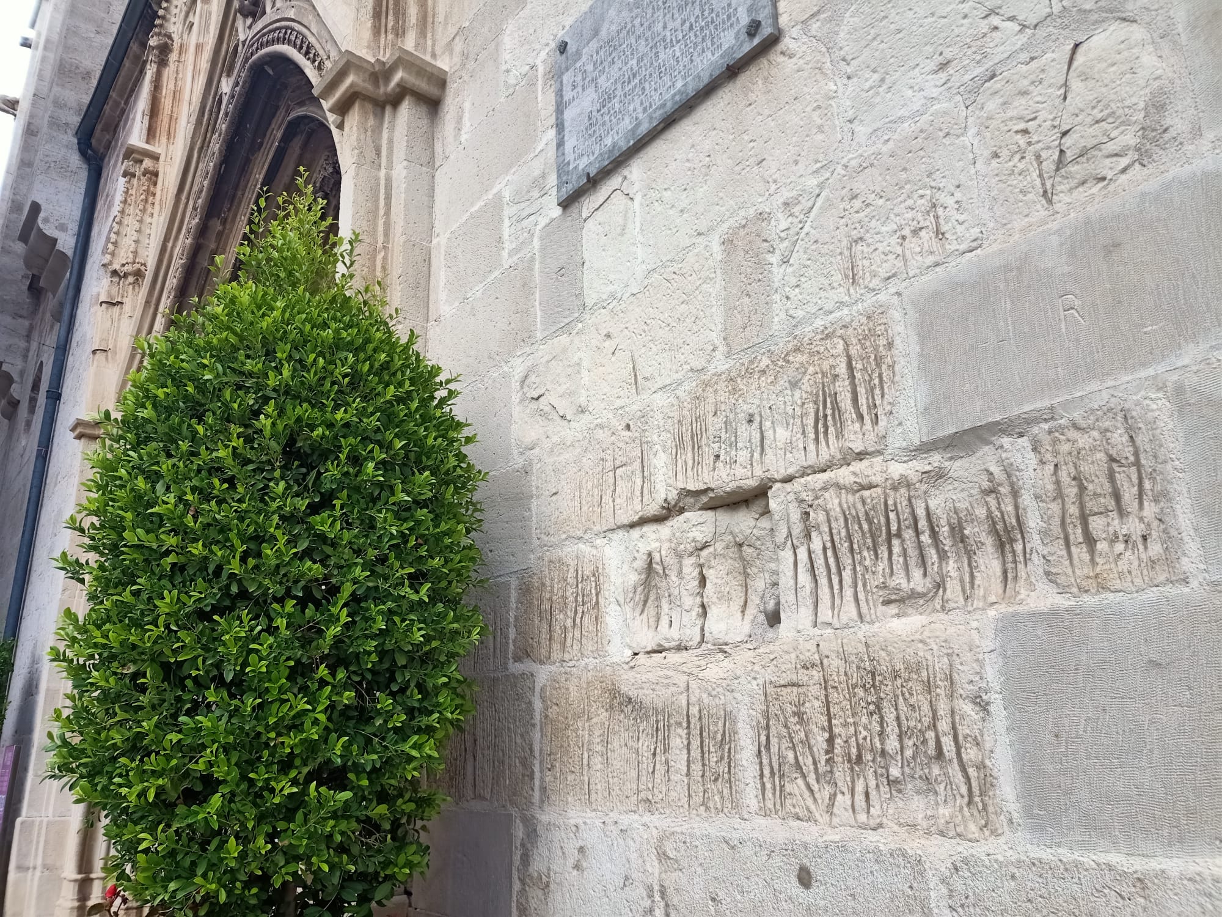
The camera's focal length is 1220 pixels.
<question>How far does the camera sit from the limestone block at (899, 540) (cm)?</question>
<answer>240</answer>
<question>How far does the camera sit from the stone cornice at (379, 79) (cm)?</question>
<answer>401</answer>
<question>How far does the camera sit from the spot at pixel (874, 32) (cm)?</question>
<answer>259</answer>
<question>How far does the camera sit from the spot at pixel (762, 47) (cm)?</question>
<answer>281</answer>
